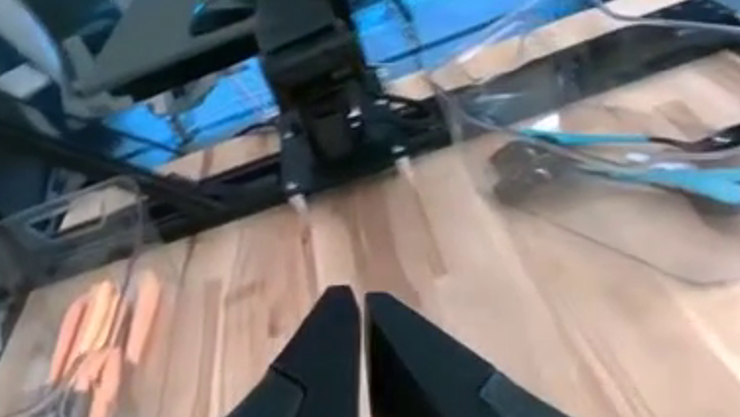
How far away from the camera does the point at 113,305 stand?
547mm

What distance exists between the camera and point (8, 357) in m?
0.561

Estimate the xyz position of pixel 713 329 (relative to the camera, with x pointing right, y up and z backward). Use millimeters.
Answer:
(193, -69, -378)

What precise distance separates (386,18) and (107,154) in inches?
114.22

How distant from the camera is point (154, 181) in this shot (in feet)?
1.983

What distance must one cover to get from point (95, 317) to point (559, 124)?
0.449 m

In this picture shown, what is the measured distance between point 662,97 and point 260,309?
392 millimetres

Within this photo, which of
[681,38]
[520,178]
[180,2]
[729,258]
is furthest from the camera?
[180,2]

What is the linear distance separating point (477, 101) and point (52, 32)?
1.962m

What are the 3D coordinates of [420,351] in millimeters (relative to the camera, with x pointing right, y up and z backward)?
(6, -18, -81)

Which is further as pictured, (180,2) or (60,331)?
(180,2)

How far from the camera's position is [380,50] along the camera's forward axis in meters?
3.029

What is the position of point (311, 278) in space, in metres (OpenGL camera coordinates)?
(-0.049, -0.057, -0.524)

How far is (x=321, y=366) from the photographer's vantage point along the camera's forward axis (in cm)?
7.4

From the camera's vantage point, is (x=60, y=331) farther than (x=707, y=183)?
Yes

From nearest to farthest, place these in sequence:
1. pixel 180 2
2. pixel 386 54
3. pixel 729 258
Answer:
pixel 729 258
pixel 180 2
pixel 386 54

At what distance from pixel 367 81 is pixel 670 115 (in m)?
0.268

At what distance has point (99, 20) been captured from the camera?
79.20 inches

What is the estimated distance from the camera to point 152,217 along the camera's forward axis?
628 millimetres

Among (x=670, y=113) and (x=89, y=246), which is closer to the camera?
(x=670, y=113)

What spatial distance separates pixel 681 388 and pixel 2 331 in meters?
0.574

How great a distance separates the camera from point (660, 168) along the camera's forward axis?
0.479m

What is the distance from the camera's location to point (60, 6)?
1995 mm
